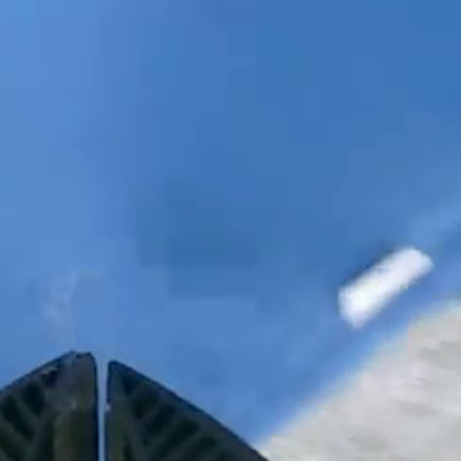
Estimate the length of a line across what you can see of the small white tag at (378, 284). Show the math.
Real size ≈ 1.6 cm
Edge pixels: (342, 314), (420, 252)
Size in pixels = √((420 − 342)² + (314 − 252)²) = 100 px
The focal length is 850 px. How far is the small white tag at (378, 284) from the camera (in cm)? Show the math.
Distance from the camera = focal length × real size / size in pixels = 850 × 1.6 / 100 = 13.6 cm
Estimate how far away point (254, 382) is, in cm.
15.3
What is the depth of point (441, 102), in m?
0.140
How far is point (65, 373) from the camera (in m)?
0.129
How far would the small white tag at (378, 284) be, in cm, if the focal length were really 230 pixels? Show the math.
Distance from the camera = focal length × real size / size in pixels = 230 × 1.6 / 100 = 3.7 cm
